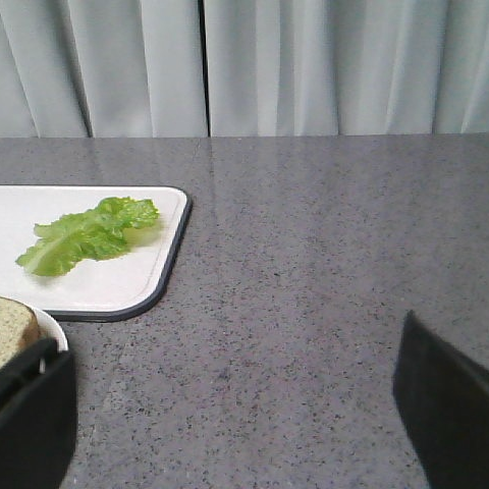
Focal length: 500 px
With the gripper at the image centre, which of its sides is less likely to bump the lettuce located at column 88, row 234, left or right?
right
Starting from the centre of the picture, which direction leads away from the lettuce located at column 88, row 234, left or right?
right
